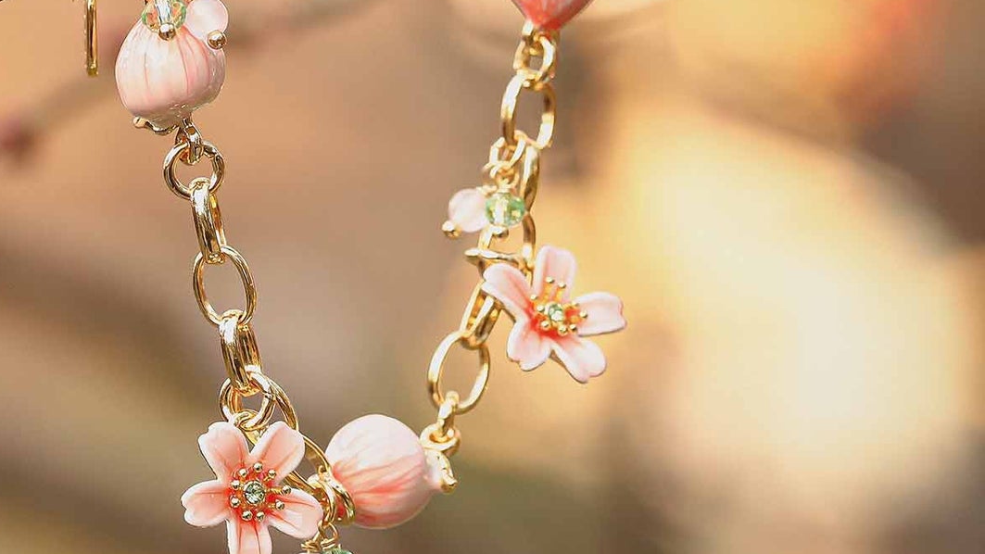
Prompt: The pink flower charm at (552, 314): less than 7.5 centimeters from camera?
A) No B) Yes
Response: A) No

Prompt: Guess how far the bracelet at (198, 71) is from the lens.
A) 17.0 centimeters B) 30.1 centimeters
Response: A) 17.0 centimeters

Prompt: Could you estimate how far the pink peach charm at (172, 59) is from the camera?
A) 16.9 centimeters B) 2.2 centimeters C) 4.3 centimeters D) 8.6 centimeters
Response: A) 16.9 centimeters

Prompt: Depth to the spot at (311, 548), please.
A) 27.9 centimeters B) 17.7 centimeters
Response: B) 17.7 centimeters

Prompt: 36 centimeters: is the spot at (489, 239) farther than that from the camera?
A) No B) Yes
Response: A) No

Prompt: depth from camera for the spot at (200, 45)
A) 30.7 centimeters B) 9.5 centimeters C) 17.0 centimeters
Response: C) 17.0 centimeters

